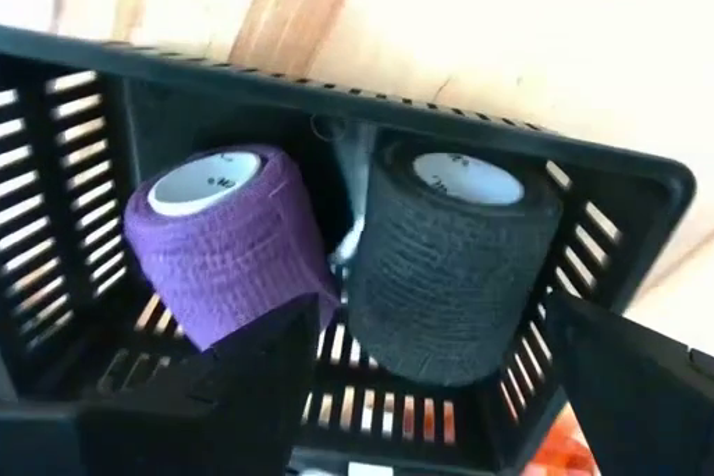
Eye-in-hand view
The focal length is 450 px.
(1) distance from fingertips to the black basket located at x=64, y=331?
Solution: Approx. 0.117 metres.
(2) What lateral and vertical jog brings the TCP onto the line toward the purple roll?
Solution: Left: 0.050 metres; up: 0.011 metres.
